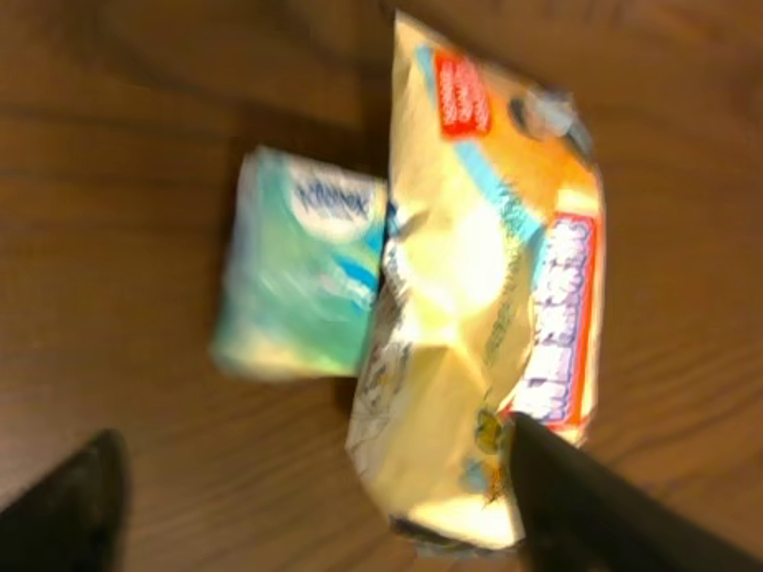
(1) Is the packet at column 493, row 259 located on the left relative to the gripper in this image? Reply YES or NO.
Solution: NO
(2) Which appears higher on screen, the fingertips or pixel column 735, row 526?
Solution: the fingertips
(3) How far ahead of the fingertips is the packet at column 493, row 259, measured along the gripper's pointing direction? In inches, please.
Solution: 4.0 inches
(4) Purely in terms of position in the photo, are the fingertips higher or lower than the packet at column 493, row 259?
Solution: lower
